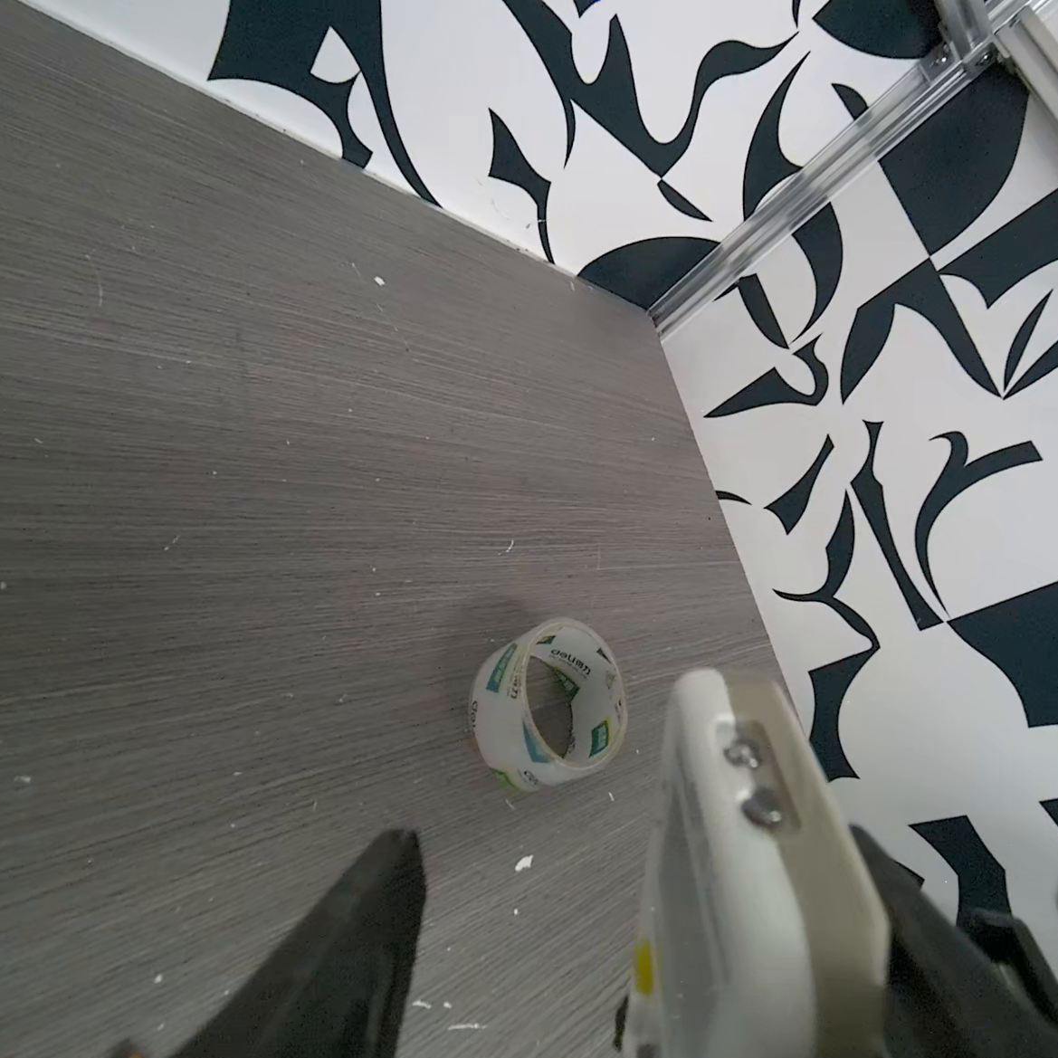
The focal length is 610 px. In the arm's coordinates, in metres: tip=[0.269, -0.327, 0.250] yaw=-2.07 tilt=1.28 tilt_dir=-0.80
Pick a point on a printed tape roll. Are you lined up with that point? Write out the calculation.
Printed tape roll: pixel (560, 643)
Going straight down, the gripper lands at: (610, 870)
Offset right in the picture ≈ 0.153 m (measured parallel to the ground, though from here the point appears left of the landing spot)
Offset up in the picture ≈ 0.173 m
Picture right, in the arm's axes = (cos(yaw), sin(yaw)) = (cos(-2.07), sin(-2.07)) = (-0.479, -0.878)
Picture up, in the arm's axes = (-sin(yaw), cos(yaw)) = (0.878, -0.479)
Move = offset right × picture right + offset up × picture up = 0.153 × (-0.479, -0.878) + 0.173 × (0.878, -0.479) = (0.079, -0.217) m
Goal = tip + move = (0.269, -0.327) + (0.079, -0.217) = (0.348, -0.544) m
Length of the move = √(0.079² + (-0.217)²) = 0.231 m
Lined up (within 0.02 m)? 0.231 ≥ 0.02, so no
